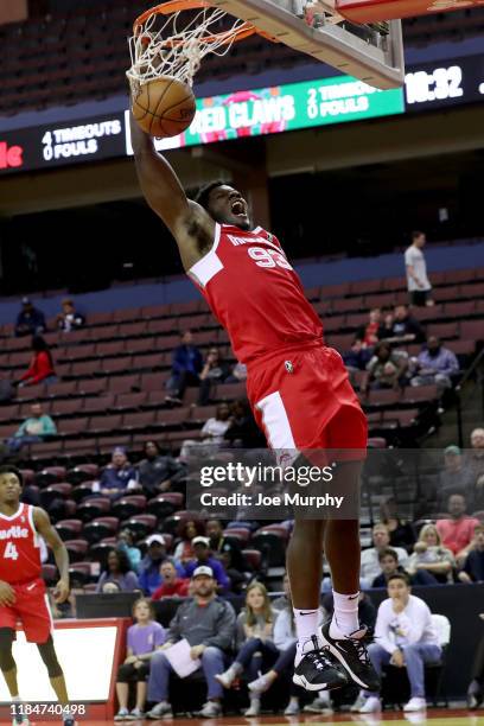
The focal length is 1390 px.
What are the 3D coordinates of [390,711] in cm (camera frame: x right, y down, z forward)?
(121, 282, 1127)

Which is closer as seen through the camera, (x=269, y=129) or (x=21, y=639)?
(x=21, y=639)

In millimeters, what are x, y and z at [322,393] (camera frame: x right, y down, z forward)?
(323, 122, 5598)

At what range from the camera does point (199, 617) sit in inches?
477

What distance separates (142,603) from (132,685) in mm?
726

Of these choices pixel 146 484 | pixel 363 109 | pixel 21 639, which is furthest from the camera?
pixel 363 109

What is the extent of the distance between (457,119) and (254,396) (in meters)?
17.7

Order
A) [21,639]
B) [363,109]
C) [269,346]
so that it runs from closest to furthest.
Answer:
[269,346], [21,639], [363,109]

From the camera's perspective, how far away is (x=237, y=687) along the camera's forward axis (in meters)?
12.0

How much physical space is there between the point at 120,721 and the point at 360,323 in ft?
30.6

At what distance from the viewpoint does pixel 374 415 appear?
16469mm

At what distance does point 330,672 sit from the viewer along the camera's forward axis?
5.39m

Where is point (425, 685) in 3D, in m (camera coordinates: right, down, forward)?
(1.55, 2.72, 11.73)

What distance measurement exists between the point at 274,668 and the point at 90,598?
2032 mm

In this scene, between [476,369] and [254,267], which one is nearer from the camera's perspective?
[254,267]

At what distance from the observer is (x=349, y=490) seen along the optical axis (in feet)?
18.1

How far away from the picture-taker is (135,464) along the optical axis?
58.2 ft

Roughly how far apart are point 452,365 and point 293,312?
1155cm

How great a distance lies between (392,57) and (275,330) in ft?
6.65

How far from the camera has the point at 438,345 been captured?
1712cm

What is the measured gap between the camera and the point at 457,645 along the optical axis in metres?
11.7

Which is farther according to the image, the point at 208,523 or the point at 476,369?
the point at 476,369

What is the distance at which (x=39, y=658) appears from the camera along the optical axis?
12070 millimetres
